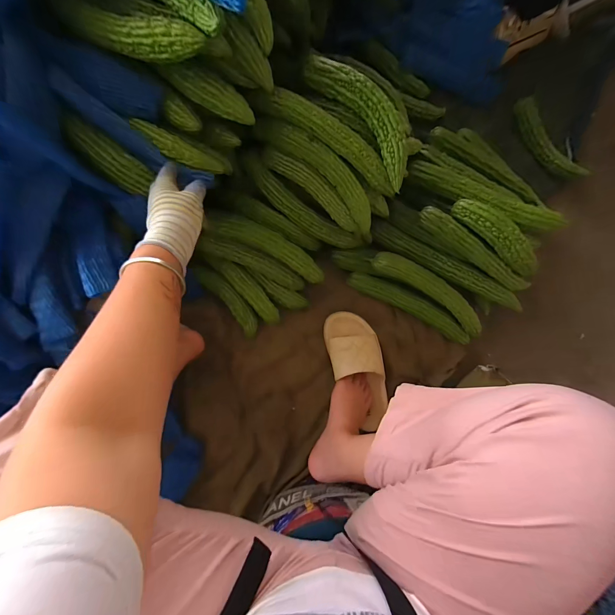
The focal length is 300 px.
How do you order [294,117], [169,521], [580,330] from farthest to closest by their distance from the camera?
[580,330], [294,117], [169,521]

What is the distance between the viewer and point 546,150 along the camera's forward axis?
0.663 meters

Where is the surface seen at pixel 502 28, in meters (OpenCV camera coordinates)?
(0.434, -0.622, 0.663)

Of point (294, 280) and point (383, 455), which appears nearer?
point (383, 455)

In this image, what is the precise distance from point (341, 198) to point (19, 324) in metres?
0.561

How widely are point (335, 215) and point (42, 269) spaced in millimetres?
471

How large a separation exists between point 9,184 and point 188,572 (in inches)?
19.99

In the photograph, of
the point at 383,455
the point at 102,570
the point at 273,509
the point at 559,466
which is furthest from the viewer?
the point at 273,509

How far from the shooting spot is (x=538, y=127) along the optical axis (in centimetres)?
65.6

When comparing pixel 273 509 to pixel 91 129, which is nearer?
pixel 91 129

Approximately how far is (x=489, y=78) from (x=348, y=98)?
1.454 ft

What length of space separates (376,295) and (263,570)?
1.578ft

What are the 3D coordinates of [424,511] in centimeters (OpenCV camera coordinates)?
(12.8, 22.4, 32.6)

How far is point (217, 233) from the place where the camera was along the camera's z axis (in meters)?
0.557

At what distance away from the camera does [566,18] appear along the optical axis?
0.676m

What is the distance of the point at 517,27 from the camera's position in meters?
0.652

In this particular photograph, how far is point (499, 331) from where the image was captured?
0.637 meters

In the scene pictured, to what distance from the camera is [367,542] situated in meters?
0.367

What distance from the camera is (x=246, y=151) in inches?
21.37

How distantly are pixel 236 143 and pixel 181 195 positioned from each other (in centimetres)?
19.0

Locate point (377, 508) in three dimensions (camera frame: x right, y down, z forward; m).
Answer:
(0.091, 0.263, 0.390)

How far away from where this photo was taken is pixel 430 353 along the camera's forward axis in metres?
0.650
